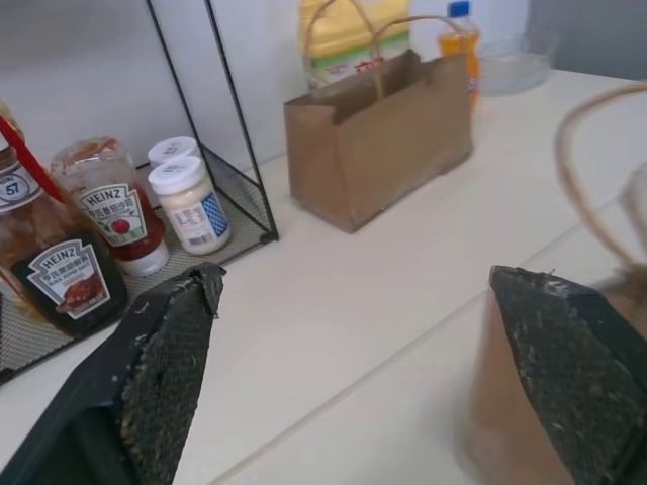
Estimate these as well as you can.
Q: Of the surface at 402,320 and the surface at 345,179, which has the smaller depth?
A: The surface at 402,320 is closer to the camera.
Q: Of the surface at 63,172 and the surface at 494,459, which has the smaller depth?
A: The surface at 494,459 is closer to the camera.
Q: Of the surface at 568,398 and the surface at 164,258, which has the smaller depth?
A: The surface at 568,398 is closer to the camera.
